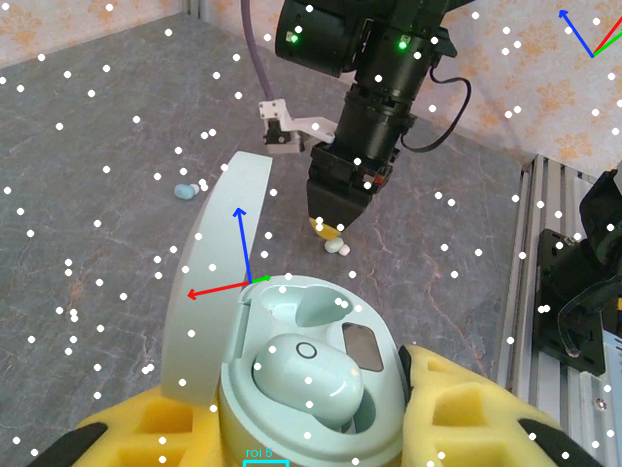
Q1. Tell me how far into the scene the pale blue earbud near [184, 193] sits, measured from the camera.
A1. ~41.6 cm.

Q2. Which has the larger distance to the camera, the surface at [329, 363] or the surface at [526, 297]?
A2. The surface at [526, 297].

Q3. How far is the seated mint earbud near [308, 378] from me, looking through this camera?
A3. ~6.9 cm.

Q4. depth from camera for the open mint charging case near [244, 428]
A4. ~6.4 cm.

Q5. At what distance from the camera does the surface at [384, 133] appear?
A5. ~32.7 cm.

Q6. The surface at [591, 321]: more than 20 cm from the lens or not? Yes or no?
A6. Yes.

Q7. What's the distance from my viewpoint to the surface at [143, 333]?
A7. ~31.5 cm.

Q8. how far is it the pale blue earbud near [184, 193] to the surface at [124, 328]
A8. ~16.0 cm.

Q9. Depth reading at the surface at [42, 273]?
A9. ~33.1 cm.

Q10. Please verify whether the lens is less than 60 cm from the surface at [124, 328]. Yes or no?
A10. Yes.

